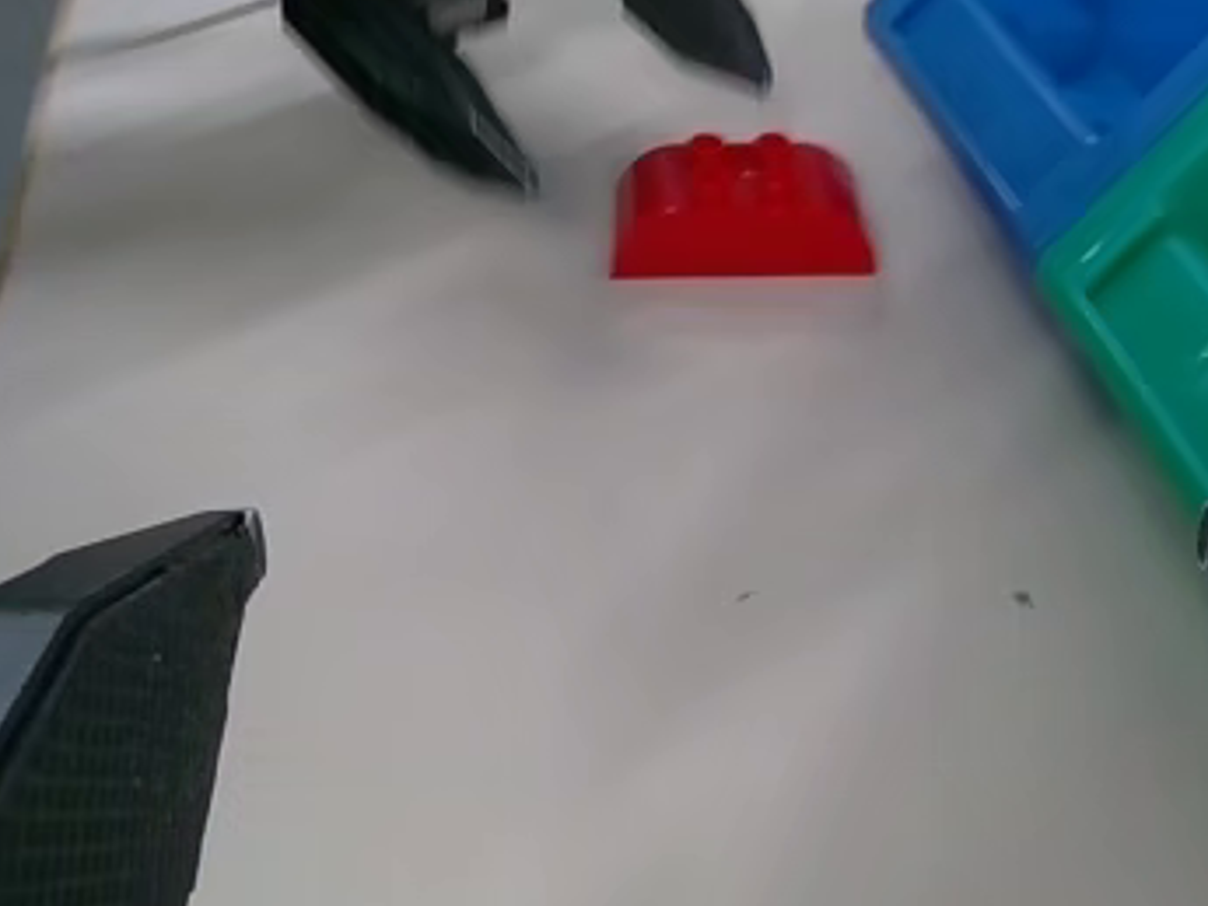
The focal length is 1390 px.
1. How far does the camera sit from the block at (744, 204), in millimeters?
320 millimeters.
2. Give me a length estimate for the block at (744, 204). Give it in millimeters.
58 millimeters.
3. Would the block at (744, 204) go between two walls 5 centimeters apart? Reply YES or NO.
YES.
